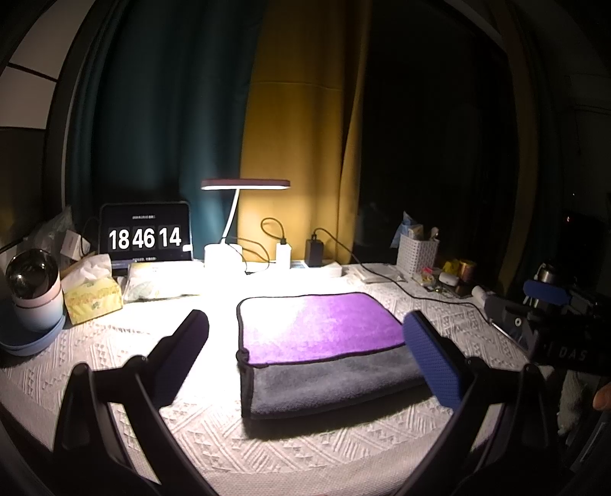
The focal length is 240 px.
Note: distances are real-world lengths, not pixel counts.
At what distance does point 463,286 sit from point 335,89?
63.8 centimetres

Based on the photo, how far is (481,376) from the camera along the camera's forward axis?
53 millimetres

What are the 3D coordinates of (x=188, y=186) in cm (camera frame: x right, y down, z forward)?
(-29.3, -15.3, 53.1)

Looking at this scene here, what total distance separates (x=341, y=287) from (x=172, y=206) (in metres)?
0.470

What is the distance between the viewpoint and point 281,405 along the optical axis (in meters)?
0.211

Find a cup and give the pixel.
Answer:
(34, 294)

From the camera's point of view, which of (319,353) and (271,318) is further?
(271,318)

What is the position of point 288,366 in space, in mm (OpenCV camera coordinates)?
(-22, 162, 285)

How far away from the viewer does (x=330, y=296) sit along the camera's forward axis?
510mm

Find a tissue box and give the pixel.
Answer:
(92, 298)

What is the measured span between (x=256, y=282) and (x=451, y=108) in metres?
0.994

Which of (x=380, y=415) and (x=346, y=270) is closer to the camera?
(x=380, y=415)

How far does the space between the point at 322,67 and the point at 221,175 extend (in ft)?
1.249

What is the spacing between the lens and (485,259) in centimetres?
91.6

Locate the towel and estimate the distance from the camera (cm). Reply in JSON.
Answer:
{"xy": [321, 343], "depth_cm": 35.0}

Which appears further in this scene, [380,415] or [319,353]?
[319,353]

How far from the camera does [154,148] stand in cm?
47.5

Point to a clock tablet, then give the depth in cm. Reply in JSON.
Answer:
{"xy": [145, 237], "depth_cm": 47.0}

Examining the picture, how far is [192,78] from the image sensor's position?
0.418 metres

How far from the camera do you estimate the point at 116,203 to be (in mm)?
472

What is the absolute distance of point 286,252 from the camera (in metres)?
0.564

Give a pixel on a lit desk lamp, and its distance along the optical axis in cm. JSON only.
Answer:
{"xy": [246, 184], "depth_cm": 36.6}
